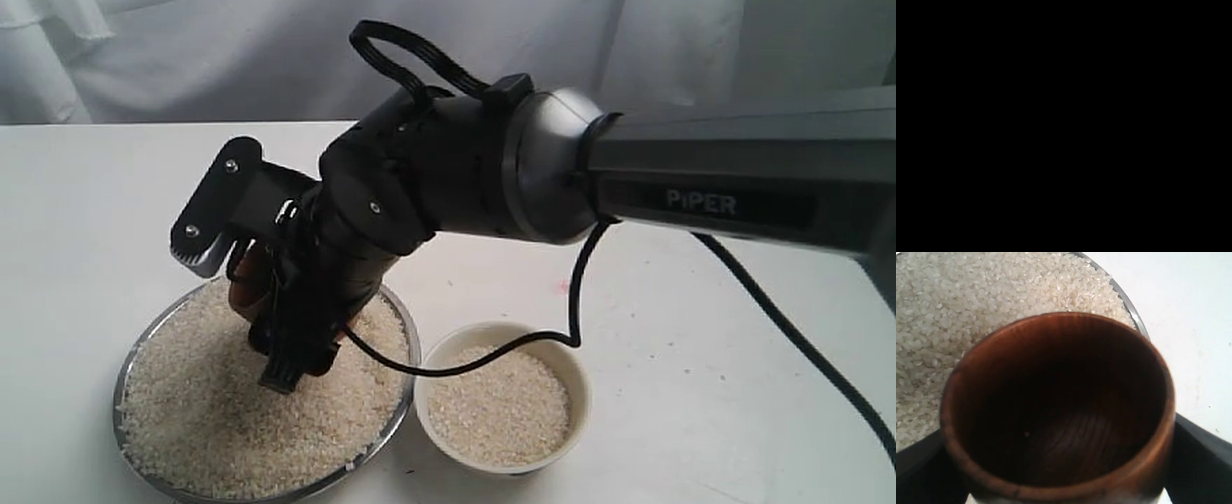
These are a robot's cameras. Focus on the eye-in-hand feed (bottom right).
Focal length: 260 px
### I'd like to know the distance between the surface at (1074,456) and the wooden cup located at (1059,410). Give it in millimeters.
About 23mm

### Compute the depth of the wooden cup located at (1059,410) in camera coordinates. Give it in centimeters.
About 13.2cm

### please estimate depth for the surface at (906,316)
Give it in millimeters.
About 150mm

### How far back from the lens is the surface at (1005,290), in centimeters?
About 17.2cm

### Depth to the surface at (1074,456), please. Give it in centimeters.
About 12.4cm

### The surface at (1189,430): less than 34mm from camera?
Nope

